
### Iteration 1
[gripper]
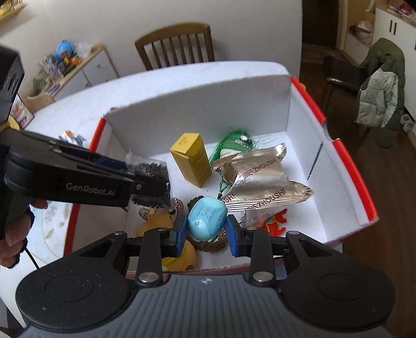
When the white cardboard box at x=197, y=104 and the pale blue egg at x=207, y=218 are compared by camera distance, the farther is the white cardboard box.
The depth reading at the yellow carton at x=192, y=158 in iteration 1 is 228 millimeters.

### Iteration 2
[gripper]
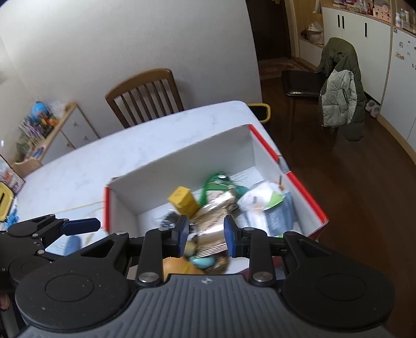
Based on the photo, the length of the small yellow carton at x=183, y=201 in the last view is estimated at 52 millimeters.
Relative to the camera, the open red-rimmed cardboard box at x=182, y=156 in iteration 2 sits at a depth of 327 millimeters.
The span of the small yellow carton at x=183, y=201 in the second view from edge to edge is 35 millimeters.
